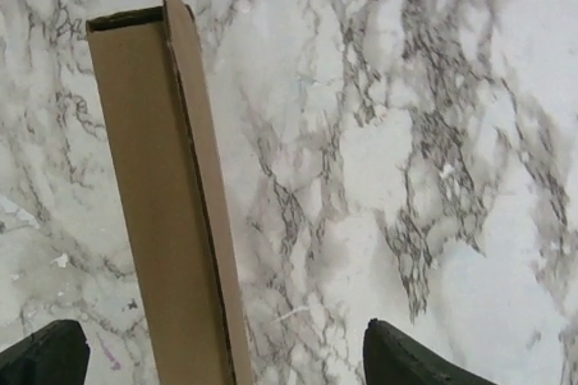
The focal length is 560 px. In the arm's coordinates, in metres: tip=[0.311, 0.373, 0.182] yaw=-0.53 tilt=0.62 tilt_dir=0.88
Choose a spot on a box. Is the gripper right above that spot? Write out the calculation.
Box: at (142, 40)
Going straight down, the gripper lands at: (215, 291)
Offset right in the image ~ -0.019 m
Offset up in the image ~ 0.077 m
Image right, in the arm's axes = (cos(yaw), sin(yaw)) = (cos(-0.53), sin(-0.53)) = (0.863, -0.506)
Image up, in the arm's axes = (-sin(yaw), cos(yaw)) = (0.506, 0.863)
Move = offset right * image right + offset up * image up = -0.019 * (0.863, -0.506) + 0.077 * (0.506, 0.863) = (0.023, 0.076) m
Goal = tip + move = (0.311, 0.373) + (0.023, 0.076) = (0.334, 0.449) m
Length of the move = sqrt(0.023**2 + 0.076**2) = 0.079 m
Lined up (within 0.02 m)? 0.079 >= 0.02, so no
